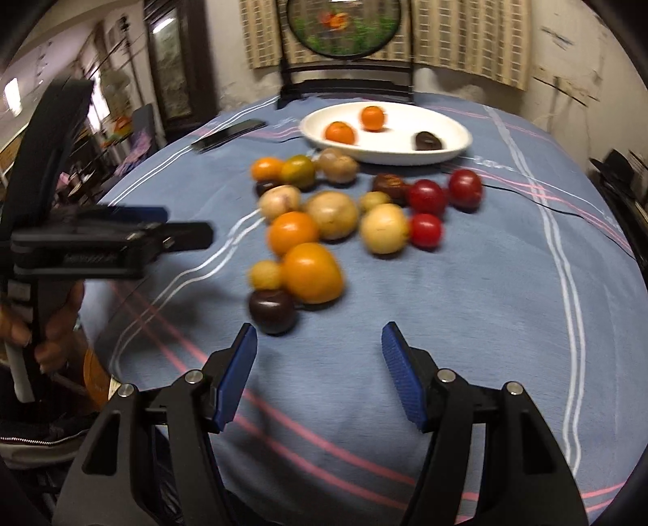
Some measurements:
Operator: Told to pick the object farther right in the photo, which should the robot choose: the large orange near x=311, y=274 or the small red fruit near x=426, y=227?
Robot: The small red fruit
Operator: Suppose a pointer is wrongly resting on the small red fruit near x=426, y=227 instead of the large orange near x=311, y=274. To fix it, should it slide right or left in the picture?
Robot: Left
